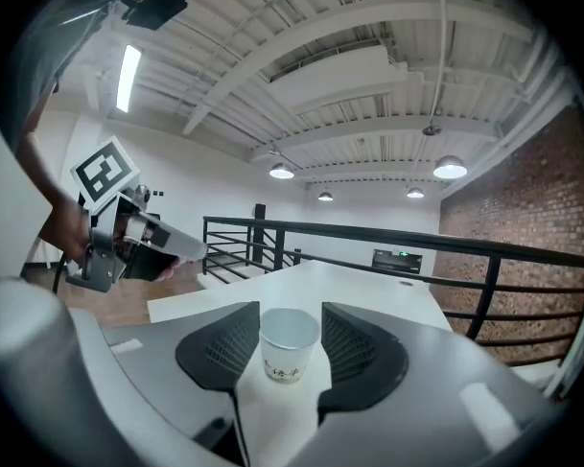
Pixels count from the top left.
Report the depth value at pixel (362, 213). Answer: Pixel (362, 213) sits about 5.291m away.
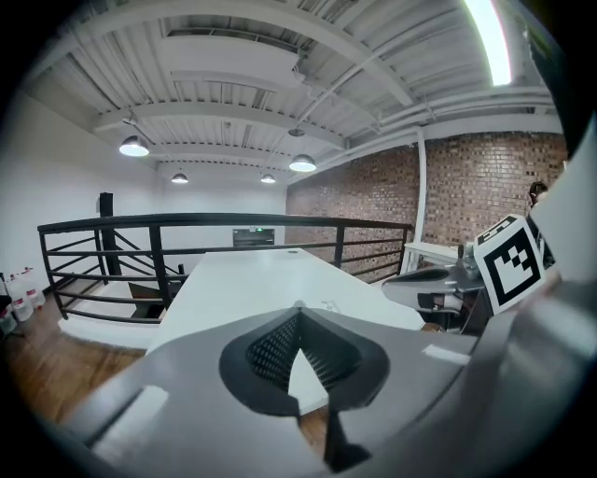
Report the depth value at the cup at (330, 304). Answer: The cup at (330, 304) sits about 0.355m away.
